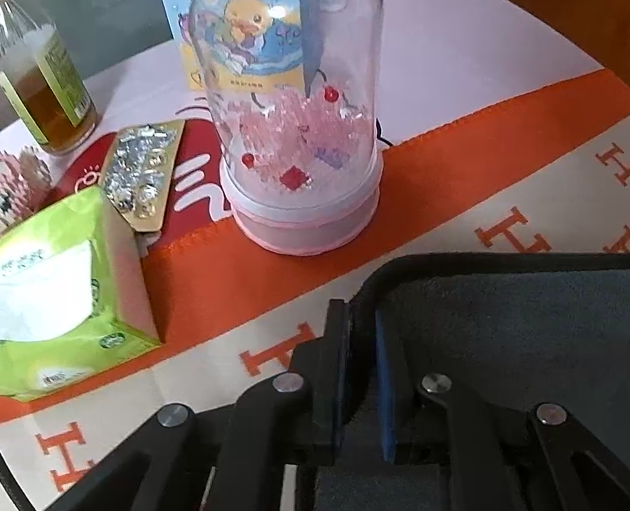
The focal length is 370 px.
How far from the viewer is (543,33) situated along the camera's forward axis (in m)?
0.378

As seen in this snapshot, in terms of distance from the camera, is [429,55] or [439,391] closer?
[439,391]

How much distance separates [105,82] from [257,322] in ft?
1.145

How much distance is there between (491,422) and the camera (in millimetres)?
63

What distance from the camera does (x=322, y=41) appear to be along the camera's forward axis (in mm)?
131

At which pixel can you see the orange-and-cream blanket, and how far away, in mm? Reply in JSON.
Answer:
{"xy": [536, 182], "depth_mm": 261}

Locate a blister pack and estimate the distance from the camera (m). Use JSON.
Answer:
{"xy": [141, 171], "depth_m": 0.278}

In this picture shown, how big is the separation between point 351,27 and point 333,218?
0.111m

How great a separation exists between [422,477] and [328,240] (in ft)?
0.493

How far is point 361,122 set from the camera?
185 mm

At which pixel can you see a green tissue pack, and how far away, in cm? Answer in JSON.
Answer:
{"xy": [48, 309], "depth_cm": 16.0}

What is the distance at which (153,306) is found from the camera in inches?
9.09

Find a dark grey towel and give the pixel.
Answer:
(568,352)

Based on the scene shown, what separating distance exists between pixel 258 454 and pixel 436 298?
84 millimetres

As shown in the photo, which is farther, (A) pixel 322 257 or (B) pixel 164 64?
(B) pixel 164 64

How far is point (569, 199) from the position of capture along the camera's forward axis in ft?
0.826

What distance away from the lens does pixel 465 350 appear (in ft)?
0.403

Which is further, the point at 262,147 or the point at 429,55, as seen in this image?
the point at 429,55

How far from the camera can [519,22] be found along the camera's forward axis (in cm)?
39.2

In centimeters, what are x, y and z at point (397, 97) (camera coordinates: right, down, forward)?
(7.4, -14.4, 31.1)

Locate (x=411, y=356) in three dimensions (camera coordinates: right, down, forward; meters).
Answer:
(0.024, 0.026, 0.091)
